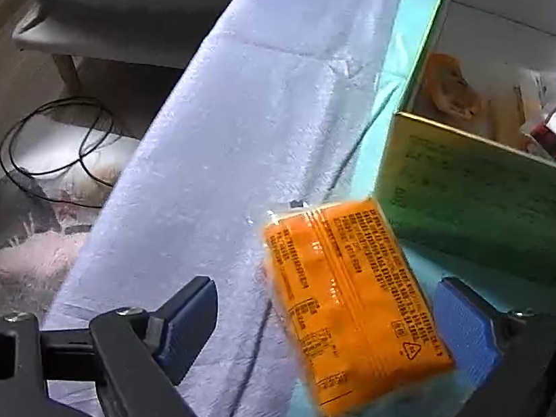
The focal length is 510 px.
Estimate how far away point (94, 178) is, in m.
0.801
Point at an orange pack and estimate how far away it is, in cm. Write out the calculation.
Pixel: (358, 319)
Edge pixels: (286, 326), (411, 273)
Span in the image = sqrt((411 - 286)^2 + (326 - 273)^2) = 136 px
Real span ≈ 4.5 cm
Depth = focal length * real span / span in the image = 510 * 4.5 / 136 = 16.9 cm
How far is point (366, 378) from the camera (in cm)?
14.4
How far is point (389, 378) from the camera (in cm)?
14.4
